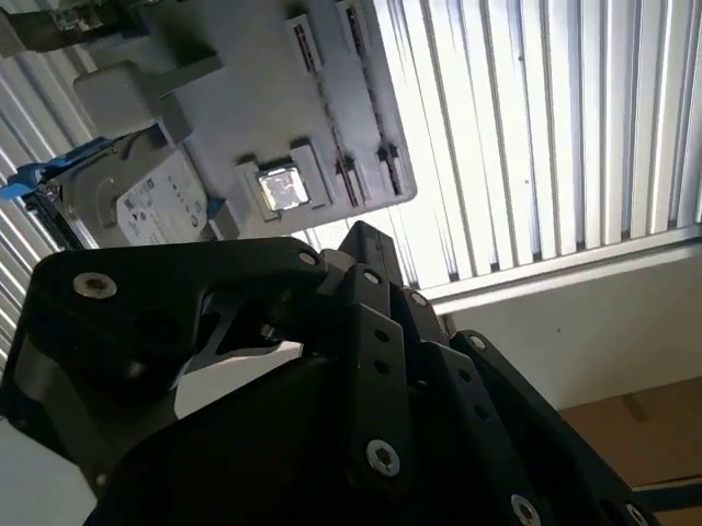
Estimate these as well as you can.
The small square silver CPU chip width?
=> 1.3 inches
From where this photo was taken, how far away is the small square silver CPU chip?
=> 13.8 inches
